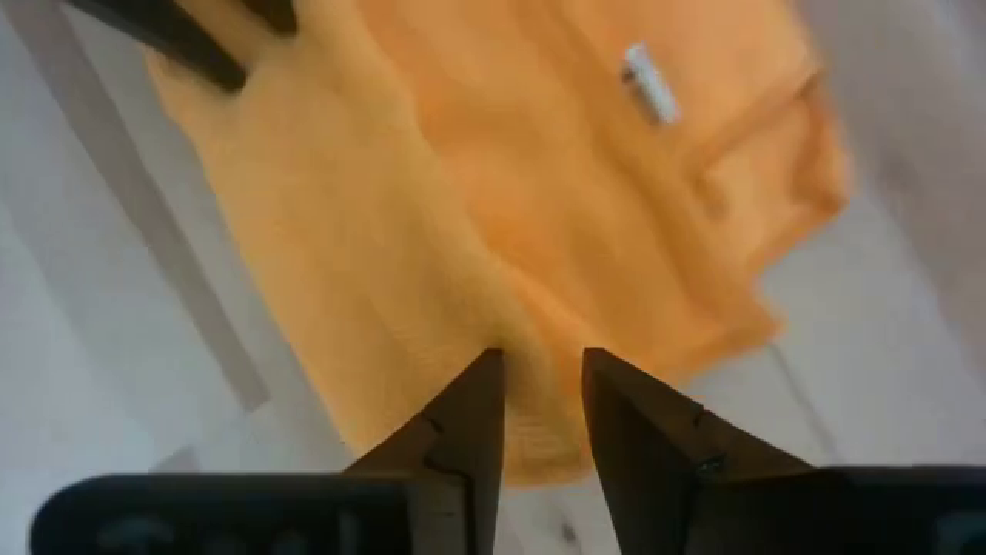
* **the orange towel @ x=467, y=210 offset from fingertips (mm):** 17 left, 27 up, 30 forward
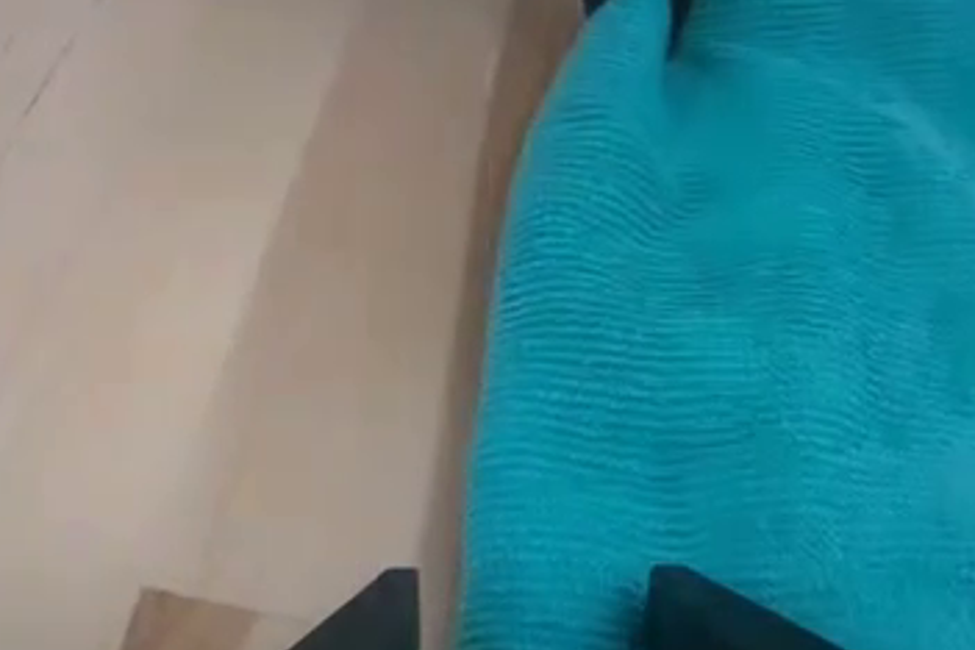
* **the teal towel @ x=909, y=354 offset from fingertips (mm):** 61 right, 20 up, 40 forward
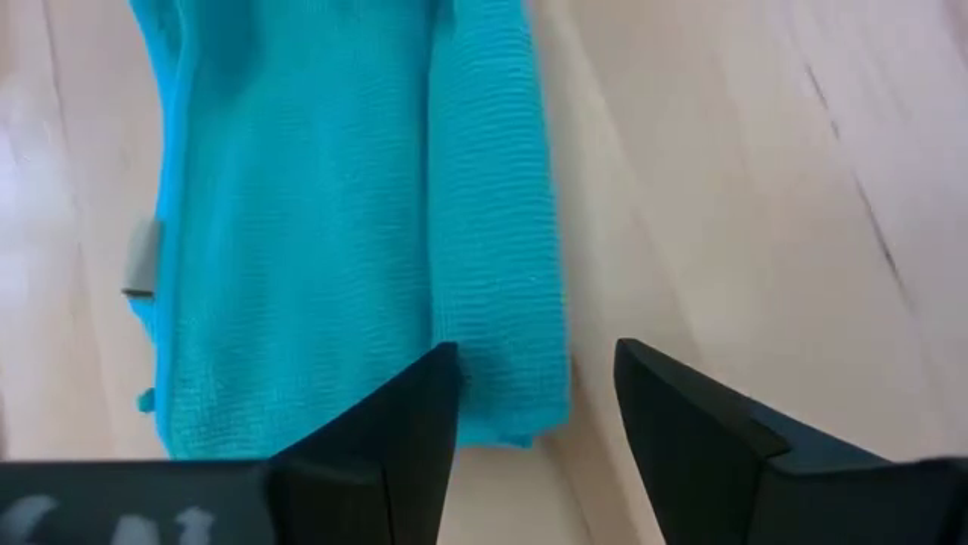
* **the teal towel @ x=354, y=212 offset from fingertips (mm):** 45 left, 28 up, 29 forward
